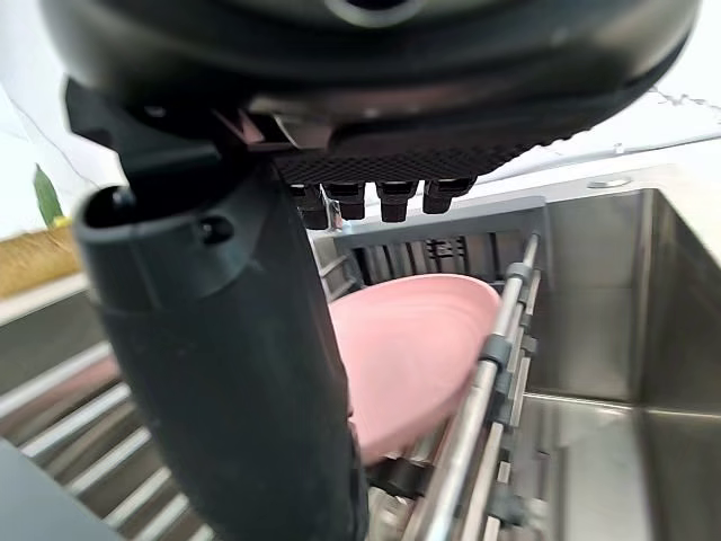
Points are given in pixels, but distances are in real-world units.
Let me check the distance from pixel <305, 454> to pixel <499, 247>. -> 11.1 inches
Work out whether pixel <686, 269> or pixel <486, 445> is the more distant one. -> pixel <686, 269>
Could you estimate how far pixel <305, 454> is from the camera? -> 2.5 inches
